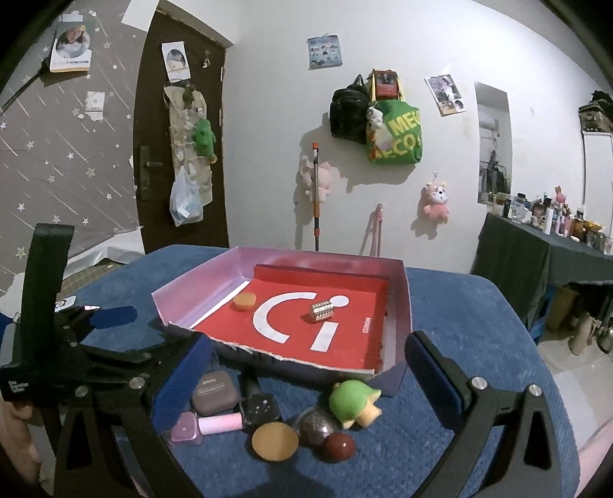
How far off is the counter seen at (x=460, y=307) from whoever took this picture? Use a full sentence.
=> The counter seen at (x=460, y=307) is at a depth of 0.343 metres.
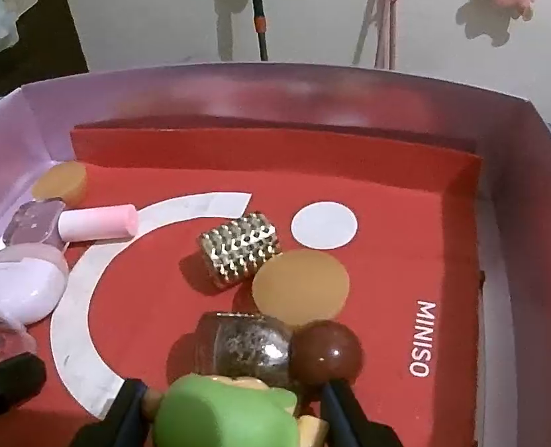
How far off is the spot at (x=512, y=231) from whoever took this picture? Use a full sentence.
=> The spot at (x=512, y=231) is at a depth of 0.172 metres.
